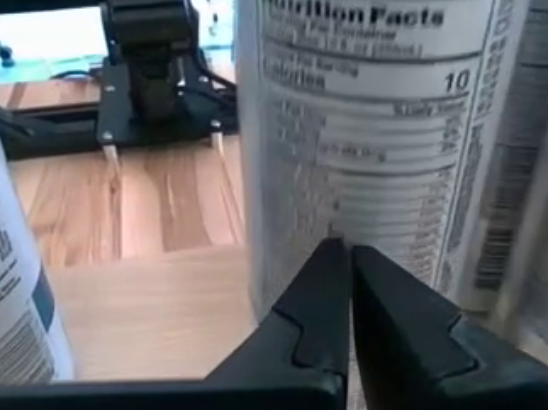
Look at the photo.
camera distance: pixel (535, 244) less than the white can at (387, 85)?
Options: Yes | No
No
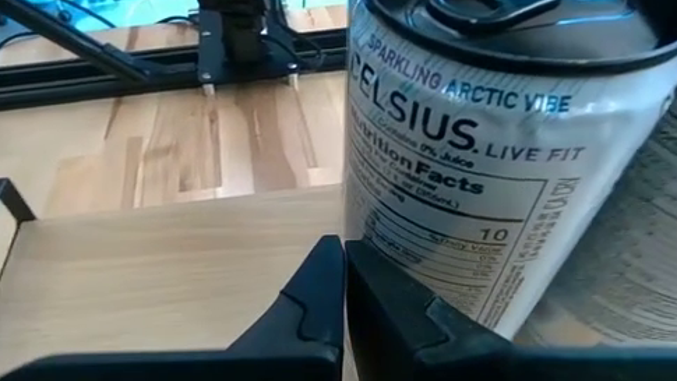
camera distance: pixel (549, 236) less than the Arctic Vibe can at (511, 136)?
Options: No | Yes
No
